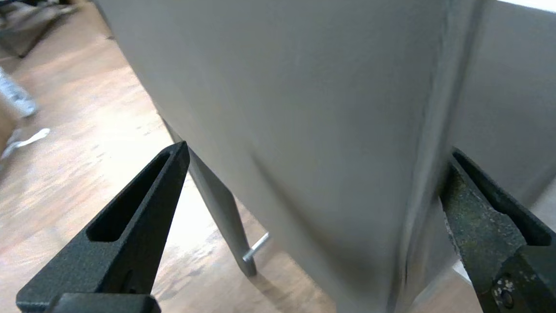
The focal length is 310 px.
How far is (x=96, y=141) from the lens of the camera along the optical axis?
4.371 ft

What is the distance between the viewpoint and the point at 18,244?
1044 millimetres

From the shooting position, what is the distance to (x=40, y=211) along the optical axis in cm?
112.4

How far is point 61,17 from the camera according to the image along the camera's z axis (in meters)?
2.467

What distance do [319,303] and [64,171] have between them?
112.1 centimetres

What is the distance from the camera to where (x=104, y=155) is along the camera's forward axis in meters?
1.256

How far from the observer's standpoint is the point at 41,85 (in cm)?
179.3

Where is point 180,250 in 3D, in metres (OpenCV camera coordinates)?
(-0.273, 0.263, 0.874)

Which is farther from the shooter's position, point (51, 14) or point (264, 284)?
point (51, 14)

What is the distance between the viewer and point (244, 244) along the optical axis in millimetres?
663

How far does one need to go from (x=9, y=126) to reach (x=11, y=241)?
729mm

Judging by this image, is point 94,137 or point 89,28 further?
point 89,28

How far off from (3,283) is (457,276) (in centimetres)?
127.9

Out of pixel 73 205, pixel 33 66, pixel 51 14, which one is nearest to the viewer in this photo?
pixel 73 205

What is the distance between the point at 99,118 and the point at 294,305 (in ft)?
4.031

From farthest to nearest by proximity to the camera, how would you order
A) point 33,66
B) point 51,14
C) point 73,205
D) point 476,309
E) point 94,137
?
point 51,14, point 33,66, point 94,137, point 73,205, point 476,309

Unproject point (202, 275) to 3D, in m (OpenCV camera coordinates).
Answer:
(-0.198, 0.312, 0.812)

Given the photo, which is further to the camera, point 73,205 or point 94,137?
point 94,137

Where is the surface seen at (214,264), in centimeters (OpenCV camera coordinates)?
(-16.7, 28.7, 82.5)

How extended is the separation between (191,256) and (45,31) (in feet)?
8.028

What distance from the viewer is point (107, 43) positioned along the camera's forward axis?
1.952 m

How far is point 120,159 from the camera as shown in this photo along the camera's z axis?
1.215 meters

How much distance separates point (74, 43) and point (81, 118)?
942mm
